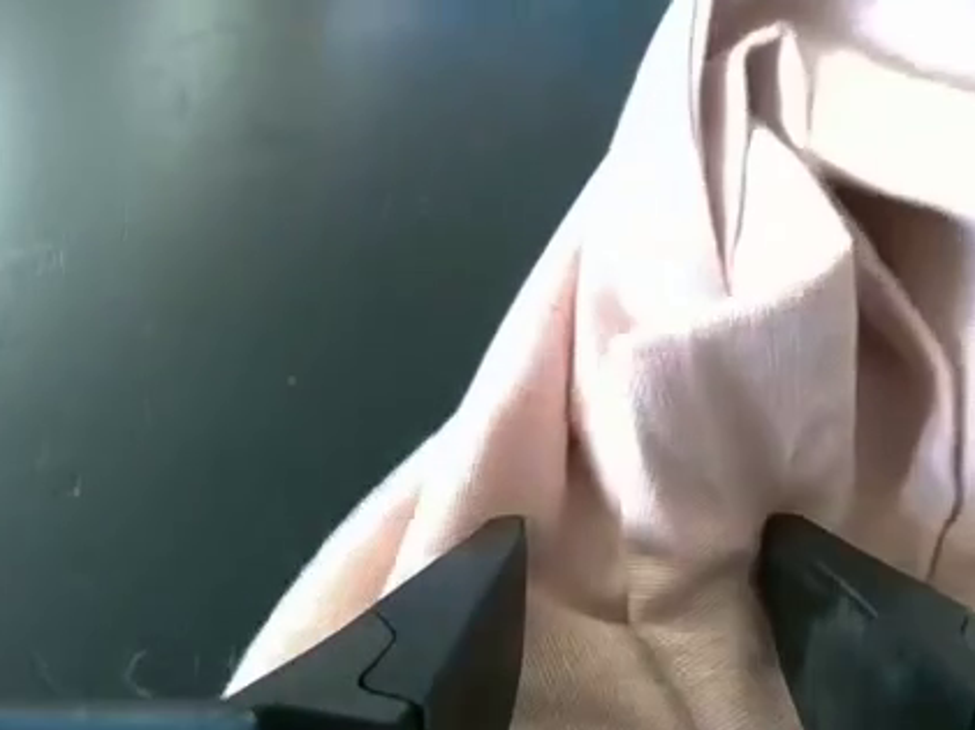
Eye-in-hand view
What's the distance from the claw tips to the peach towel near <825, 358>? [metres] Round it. roughly 0.04 m
